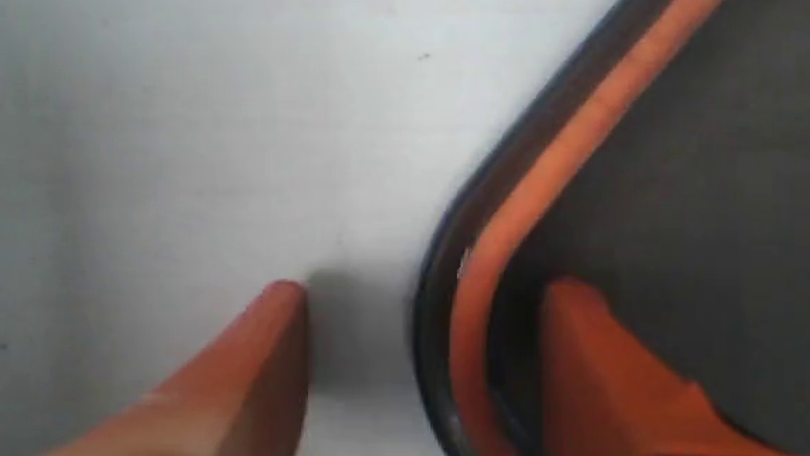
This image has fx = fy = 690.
how far left-right is the lid at (744, 151) relative to the hand
Right 0.060 m

Give me the depth of the lid at (744, 151).
0.133 m

Along the gripper's own up/down axis, how far is the lid at (744, 151) from the gripper's pointing line?
Up 0.025 m

